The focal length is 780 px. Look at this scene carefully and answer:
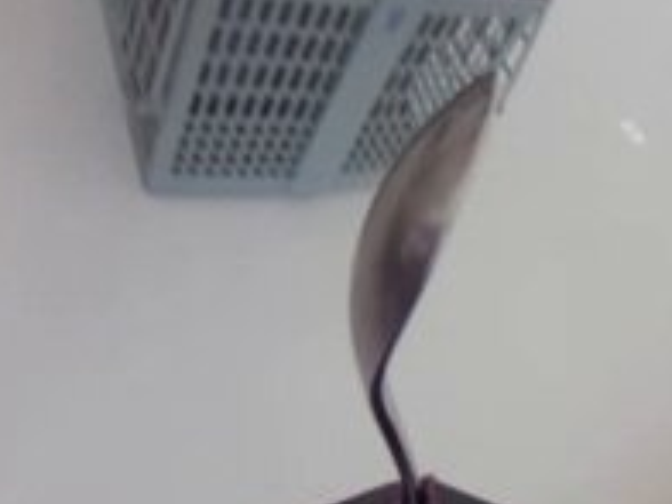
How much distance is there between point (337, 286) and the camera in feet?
1.076

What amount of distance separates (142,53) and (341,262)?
12.2cm

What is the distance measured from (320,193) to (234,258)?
5.3cm

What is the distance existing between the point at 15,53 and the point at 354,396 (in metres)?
0.228

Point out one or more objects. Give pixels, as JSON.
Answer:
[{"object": "spoon", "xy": [413, 248]}]

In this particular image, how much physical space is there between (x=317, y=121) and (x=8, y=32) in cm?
17.2

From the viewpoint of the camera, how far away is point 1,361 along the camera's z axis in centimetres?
25.7

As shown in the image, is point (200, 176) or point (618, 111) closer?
point (200, 176)

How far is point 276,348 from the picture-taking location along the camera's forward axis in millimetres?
300

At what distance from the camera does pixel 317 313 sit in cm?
31.6

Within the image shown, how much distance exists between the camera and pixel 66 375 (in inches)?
10.38

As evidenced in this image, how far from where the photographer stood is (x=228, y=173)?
0.321 m

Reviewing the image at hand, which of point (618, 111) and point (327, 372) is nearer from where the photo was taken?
point (327, 372)

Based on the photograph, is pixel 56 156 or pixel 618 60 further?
pixel 618 60

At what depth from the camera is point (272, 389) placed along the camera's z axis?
0.946ft

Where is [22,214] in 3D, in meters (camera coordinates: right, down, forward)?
(-0.127, -0.016, 0.297)

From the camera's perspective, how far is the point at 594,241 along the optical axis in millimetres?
407

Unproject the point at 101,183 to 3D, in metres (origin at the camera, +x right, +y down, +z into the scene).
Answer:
(-0.099, -0.029, 0.319)
